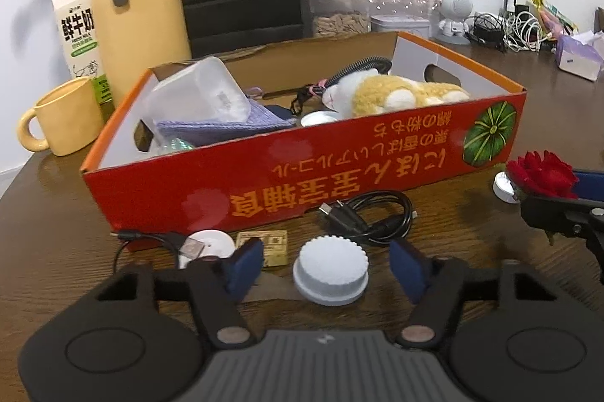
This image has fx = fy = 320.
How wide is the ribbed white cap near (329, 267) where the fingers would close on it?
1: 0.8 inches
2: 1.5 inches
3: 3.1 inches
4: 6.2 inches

2

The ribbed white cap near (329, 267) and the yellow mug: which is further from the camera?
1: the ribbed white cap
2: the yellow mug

2

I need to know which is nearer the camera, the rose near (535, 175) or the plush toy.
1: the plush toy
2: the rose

2

